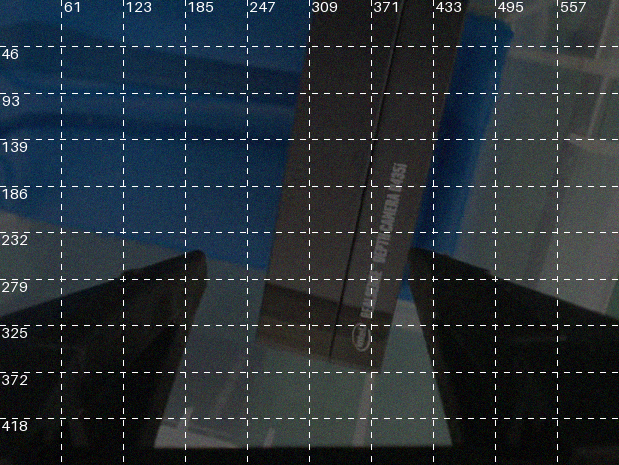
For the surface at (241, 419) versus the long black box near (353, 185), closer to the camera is the long black box near (353, 185).
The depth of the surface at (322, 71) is 0.225 m.
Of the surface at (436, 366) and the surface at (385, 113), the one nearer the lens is the surface at (436, 366).
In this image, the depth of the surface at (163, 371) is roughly 0.135 m.
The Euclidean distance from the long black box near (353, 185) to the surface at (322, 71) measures 0.042 m.
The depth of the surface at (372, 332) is 0.243 m.
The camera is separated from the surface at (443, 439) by 0.386 m.
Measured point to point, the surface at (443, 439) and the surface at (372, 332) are 0.177 m apart.
